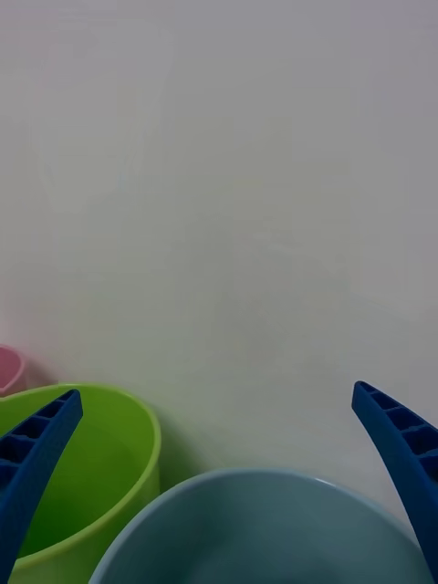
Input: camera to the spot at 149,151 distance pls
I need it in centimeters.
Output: Approx. 26.0 centimeters.
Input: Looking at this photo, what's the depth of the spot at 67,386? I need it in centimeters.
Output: Approx. 31.9 centimeters.
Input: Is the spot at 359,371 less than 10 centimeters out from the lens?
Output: No.
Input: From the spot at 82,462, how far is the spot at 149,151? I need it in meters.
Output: Approx. 0.274 meters.
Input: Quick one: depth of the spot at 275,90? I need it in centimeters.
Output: Approx. 20.8 centimeters.
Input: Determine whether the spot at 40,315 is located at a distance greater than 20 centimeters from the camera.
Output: Yes.
